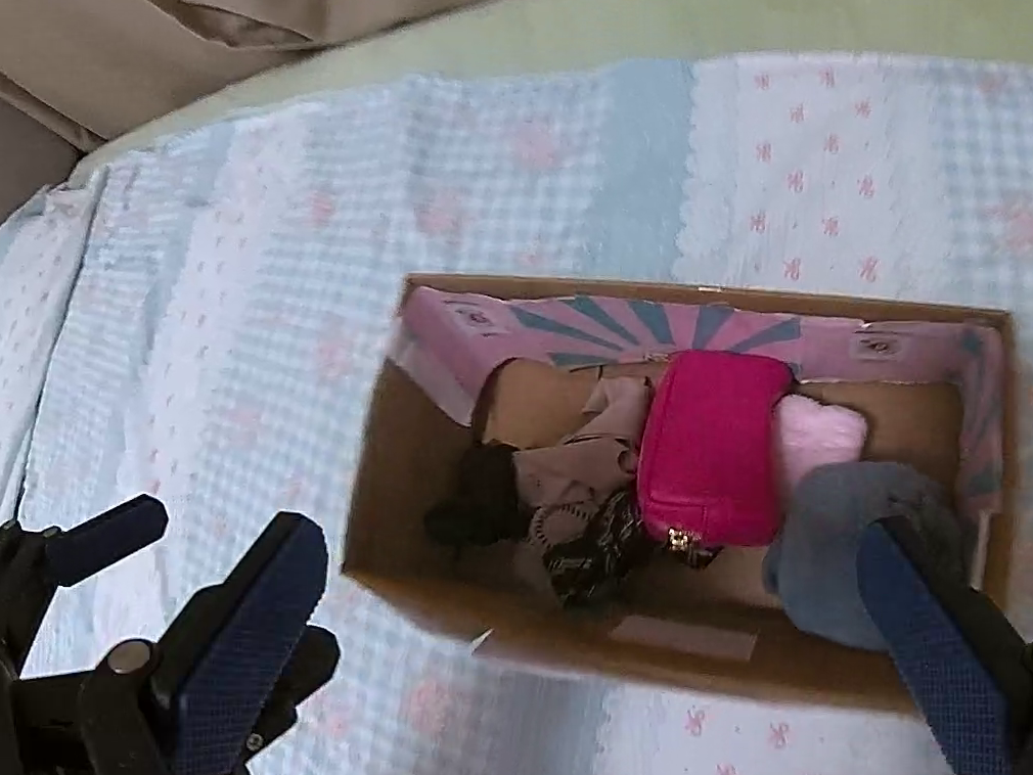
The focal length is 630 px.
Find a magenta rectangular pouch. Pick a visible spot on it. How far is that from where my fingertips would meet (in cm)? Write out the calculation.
Where the fingertips would meet: pixel (592, 518), depth ≈ 12.9 cm
Magenta rectangular pouch: pixel (708, 437), depth ≈ 29.8 cm
Forward = object depth - fingertip depth = 29.8 - 12.9 = 16.9 cm
Right of the fingertips ≈ 5.7 cm
Down from the fingertips ≈ 0.7 cm
Total distance = √(forward² + right² + down²) = √(16.9² + 5.7² + 0.7²) = 17.8 cm
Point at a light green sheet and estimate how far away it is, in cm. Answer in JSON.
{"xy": [804, 2], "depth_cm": 44.4}
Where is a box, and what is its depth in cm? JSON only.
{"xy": [708, 630], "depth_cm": 27.9}
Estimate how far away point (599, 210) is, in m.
0.439
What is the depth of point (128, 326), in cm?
64.2
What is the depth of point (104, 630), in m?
0.493
